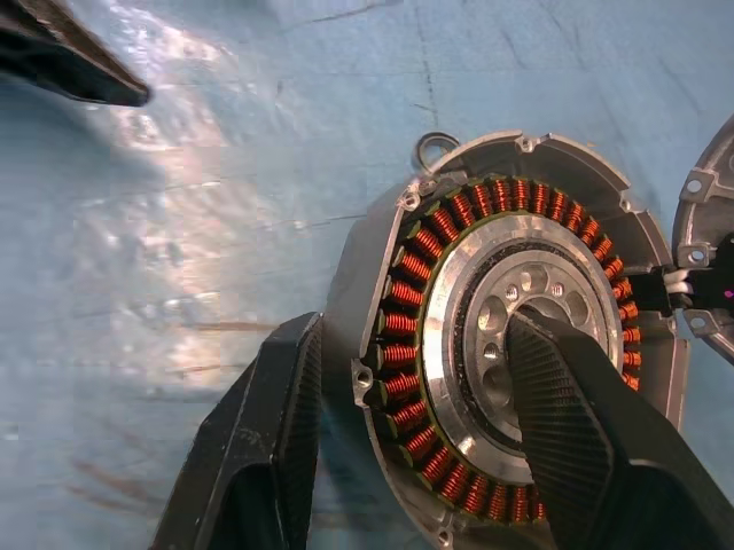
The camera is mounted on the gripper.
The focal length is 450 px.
Camera distance of point <205, 167>?
=> ~11.9 cm.
Tell me how far into the scene point <568, 430> sits, measured from the camera.
=> ~7.1 cm.
Need depth of point <635, 509> from the camera.
=> ~6.0 cm.
